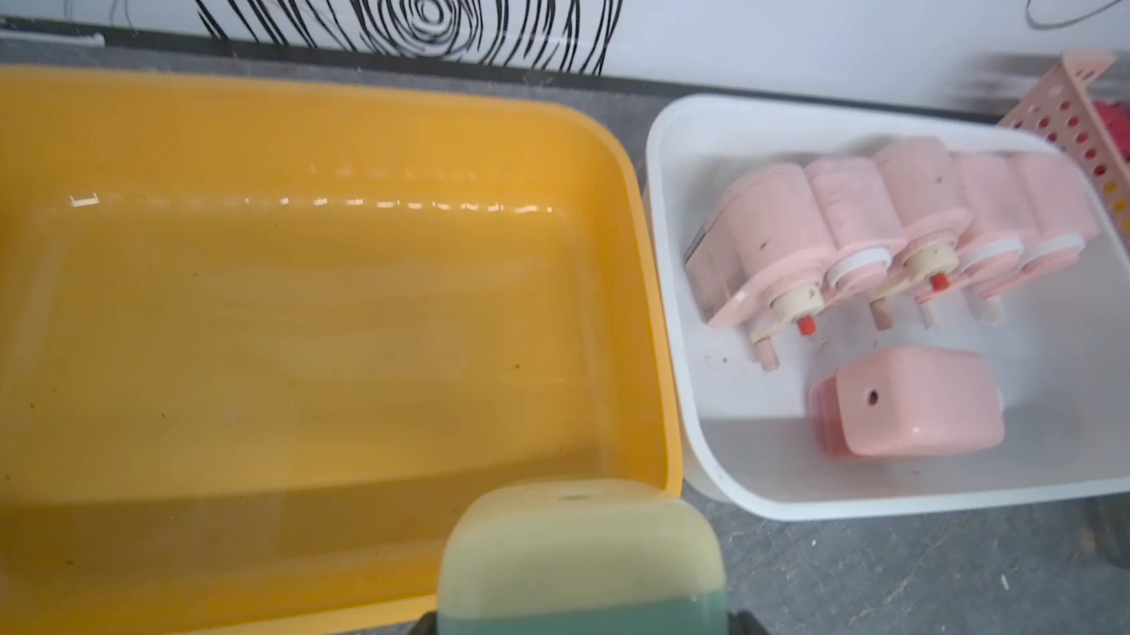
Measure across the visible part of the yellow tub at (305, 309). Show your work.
Real size ≈ 24.9 cm
Opposite edges: (313, 84), (313, 634)
Size in pixels = 634 - 84 = 550 px
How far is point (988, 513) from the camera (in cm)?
32.1
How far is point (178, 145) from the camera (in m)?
0.248
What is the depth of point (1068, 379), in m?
0.346
